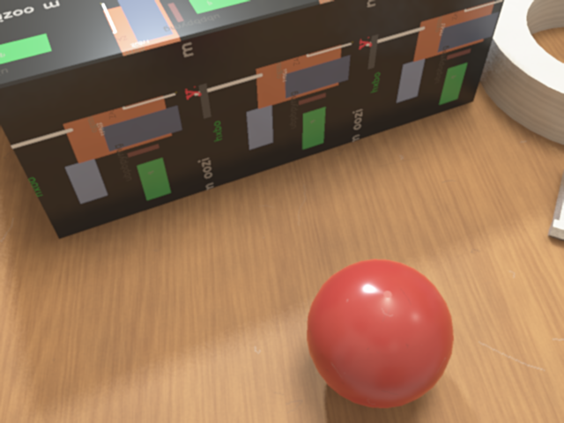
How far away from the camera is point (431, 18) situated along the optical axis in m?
0.222

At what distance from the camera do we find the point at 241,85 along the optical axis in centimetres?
20.8

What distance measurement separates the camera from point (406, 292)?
0.161 meters

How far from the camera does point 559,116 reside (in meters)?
0.247

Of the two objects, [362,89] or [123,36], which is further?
[362,89]

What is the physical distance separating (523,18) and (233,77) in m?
0.149

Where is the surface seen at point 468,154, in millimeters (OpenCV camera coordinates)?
(79, -24, 252)

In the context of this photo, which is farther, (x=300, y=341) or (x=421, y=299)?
(x=300, y=341)

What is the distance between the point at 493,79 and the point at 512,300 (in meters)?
0.110

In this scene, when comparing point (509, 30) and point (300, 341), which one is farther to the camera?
point (509, 30)

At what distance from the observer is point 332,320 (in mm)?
163

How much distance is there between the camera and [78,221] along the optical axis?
0.732 ft

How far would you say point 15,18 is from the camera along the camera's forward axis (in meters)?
0.192

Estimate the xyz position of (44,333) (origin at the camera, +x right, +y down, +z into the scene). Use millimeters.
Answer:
(-80, 41, 202)

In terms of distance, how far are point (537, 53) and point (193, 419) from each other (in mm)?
202

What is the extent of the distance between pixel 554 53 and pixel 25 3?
0.240m

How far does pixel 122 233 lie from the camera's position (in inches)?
8.98
